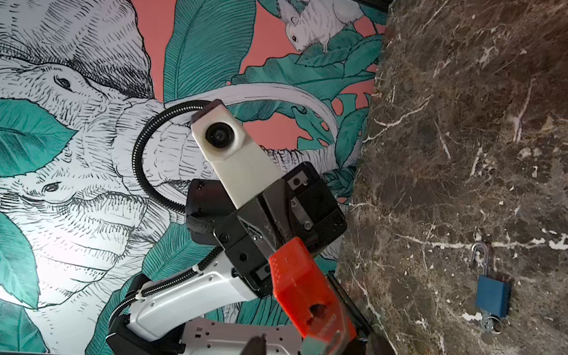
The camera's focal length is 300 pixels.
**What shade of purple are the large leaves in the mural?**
They're green, not purple.

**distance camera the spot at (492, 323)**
Its depth is about 12.4 inches.

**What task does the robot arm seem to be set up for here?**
Probably handling a padlock

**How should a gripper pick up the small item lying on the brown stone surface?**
Grip it firmly by the opposite sides of its solid body, clear of the metal parts at its ends.

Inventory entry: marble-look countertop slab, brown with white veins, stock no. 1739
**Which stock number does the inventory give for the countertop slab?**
Stock no. 1739

